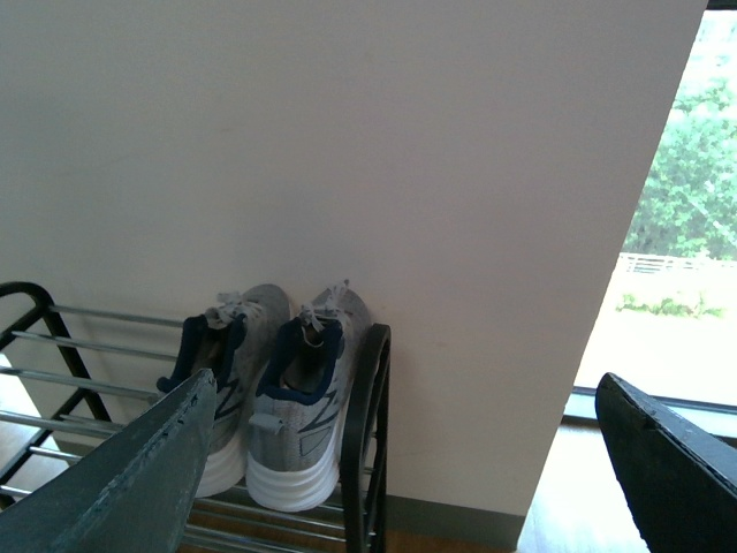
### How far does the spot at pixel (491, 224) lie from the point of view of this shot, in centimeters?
About 52 cm.

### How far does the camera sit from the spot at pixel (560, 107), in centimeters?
About 44 cm.

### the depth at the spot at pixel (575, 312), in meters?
About 0.56 m.

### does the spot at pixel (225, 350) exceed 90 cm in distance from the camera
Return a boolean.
False

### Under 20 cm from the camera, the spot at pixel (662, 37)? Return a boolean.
False

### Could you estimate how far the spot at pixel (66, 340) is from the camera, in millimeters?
About 682 mm.

